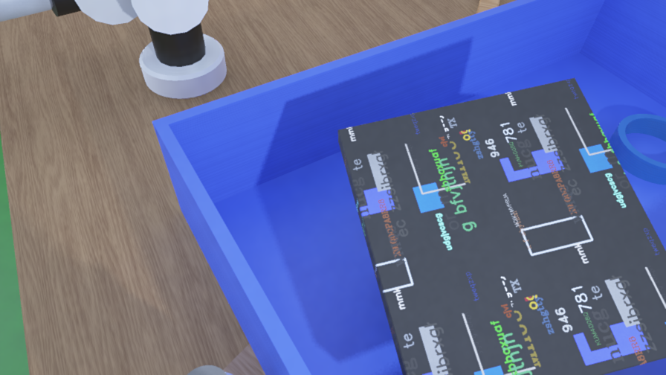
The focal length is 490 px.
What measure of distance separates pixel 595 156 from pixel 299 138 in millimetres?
270

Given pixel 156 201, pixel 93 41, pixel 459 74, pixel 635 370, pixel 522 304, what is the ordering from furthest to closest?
pixel 93 41
pixel 459 74
pixel 156 201
pixel 635 370
pixel 522 304

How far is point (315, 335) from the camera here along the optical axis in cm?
41.0

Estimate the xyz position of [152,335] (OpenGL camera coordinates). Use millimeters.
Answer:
(-152, -124, -408)

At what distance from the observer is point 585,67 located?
677mm

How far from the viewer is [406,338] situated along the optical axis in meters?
0.316

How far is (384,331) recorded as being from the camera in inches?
16.31

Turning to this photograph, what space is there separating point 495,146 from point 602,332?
5.72 inches

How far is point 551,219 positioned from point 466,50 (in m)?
0.273

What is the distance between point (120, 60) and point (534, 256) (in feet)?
1.890

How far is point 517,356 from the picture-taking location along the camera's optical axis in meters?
0.310

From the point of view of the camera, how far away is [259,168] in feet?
1.638

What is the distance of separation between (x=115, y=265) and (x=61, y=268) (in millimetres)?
48

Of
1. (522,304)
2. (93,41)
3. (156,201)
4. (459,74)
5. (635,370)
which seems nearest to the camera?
(522,304)

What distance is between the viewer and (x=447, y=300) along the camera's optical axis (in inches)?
12.78

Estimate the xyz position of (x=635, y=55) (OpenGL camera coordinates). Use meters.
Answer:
(0.393, 0.171, -0.632)

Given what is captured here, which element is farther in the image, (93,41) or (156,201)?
(93,41)

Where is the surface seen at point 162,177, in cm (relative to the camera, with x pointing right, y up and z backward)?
(-18.3, 1.1, -52.4)

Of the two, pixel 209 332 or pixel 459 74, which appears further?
pixel 459 74

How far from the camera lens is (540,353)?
31.0 cm

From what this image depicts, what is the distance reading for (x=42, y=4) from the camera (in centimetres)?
53.9

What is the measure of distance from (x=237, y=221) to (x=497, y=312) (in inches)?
10.47
